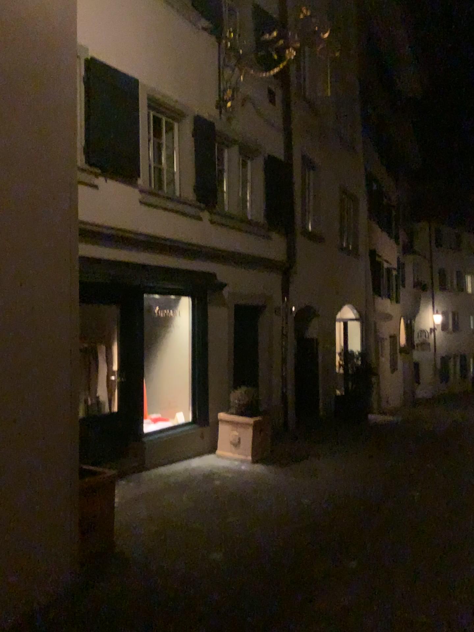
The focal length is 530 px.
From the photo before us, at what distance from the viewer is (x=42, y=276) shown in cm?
294

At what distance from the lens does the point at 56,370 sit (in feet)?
9.95

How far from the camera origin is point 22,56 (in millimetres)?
2842

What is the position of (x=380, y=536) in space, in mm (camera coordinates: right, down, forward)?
(1168, 1835, 4285)

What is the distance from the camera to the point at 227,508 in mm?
4875

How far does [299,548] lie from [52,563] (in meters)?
1.89

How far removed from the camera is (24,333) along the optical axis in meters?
2.83

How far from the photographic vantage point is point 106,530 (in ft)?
13.1

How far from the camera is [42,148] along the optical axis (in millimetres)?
2951

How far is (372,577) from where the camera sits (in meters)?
3.55

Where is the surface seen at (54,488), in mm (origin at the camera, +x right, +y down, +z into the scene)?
(-1035, 1024, 3014)

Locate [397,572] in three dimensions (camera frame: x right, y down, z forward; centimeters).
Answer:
(110, 180, 361)

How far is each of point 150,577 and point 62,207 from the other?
239cm

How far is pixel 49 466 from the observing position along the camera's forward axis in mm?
2969

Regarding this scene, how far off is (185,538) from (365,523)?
1.58 m
